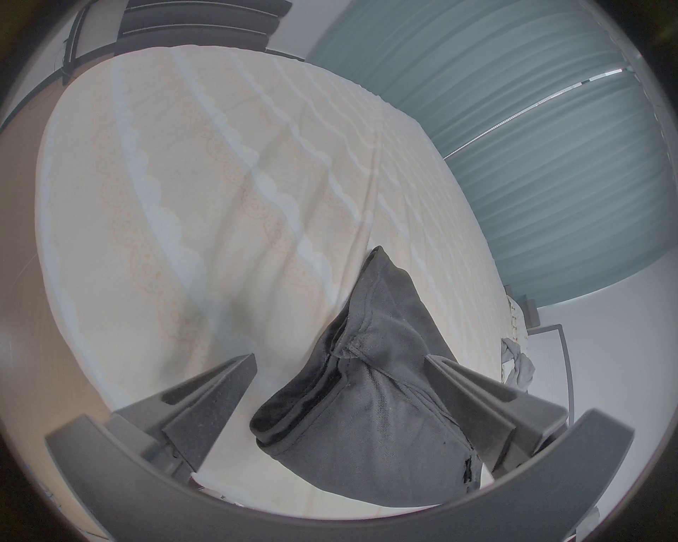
Query: Out of the spot at 233,313 and the spot at 430,301, which is closer in?
Result: spot at 233,313
Query: Out of the spot at 450,325 and the spot at 251,192, which is closer in?
Result: spot at 251,192
Query: Out of the spot at 398,257 and the spot at 483,316, which is closer in?
Result: spot at 398,257
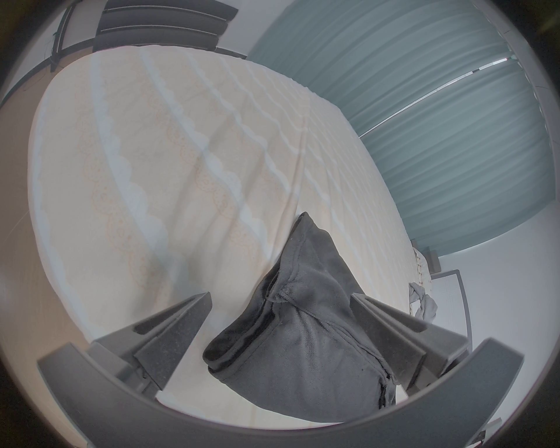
Query: Out of the spot at 258,314 and the spot at 389,162, which is closer in?
Result: spot at 258,314
Query: Out of the spot at 258,356 and the spot at 249,120, which is closer in?
Result: spot at 258,356
Query: Out of the spot at 283,334 and the spot at 348,261, which is closer in?
Result: spot at 283,334
